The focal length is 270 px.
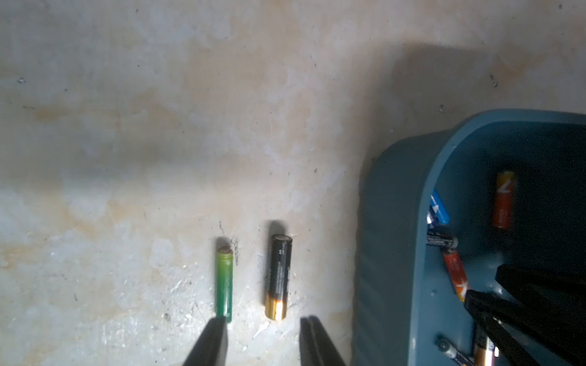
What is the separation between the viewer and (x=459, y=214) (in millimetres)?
223

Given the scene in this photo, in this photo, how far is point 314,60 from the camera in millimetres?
173

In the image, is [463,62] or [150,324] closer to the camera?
[150,324]

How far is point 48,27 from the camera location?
0.125m

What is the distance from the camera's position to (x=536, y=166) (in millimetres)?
223

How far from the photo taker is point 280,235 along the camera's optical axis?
0.568 feet

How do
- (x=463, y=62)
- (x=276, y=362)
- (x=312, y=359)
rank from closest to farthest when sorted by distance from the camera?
1. (x=312, y=359)
2. (x=276, y=362)
3. (x=463, y=62)

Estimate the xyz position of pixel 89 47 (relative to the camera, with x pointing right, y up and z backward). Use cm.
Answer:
(-10.8, 6.7, -13.2)

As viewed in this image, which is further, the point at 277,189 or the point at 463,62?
the point at 463,62

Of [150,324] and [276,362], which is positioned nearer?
[150,324]

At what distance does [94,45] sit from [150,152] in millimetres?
59

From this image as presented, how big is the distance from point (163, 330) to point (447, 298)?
0.698 feet

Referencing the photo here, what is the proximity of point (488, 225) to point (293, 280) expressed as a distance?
169mm

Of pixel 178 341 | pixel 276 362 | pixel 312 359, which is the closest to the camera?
pixel 312 359

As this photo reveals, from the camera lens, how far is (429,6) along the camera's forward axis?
198mm

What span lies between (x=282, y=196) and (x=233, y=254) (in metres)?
0.046

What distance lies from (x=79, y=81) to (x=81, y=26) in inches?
1.04

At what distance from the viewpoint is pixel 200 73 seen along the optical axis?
0.151 metres

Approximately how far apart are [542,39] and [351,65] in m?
0.178

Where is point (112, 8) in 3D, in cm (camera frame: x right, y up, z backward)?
(-9.7, 8.8, -13.3)

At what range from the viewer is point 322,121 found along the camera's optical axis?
0.179 meters

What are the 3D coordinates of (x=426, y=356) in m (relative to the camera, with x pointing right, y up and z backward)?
(0.105, -0.129, -0.224)

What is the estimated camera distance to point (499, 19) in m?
0.220
